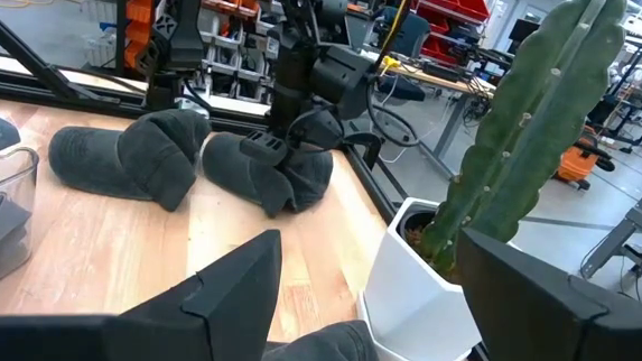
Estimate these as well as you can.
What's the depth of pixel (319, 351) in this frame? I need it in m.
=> Depth: 0.288 metres.
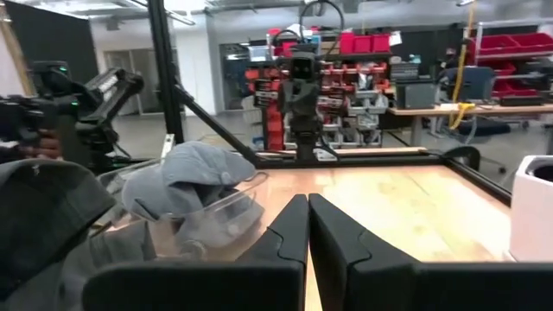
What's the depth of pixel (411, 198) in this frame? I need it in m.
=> Depth: 0.553 metres.
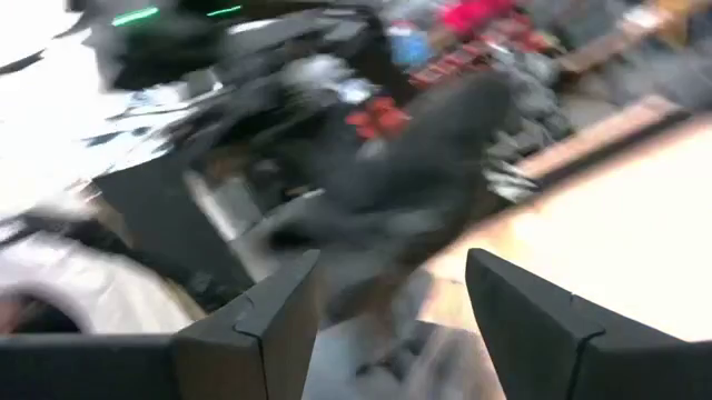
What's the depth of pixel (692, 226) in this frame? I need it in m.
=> Depth: 0.386 metres.
